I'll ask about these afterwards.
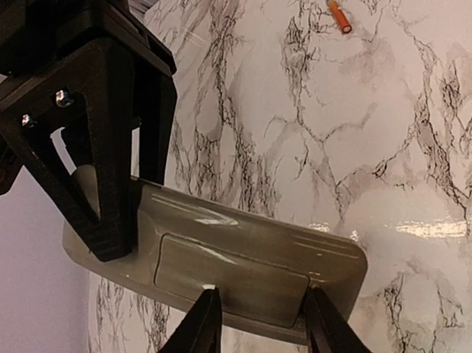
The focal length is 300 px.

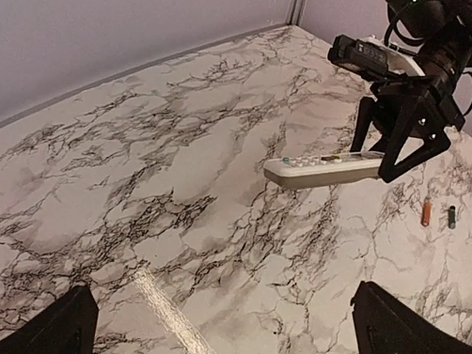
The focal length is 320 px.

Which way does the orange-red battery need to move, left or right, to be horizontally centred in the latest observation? Left.
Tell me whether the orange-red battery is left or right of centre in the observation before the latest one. Right.
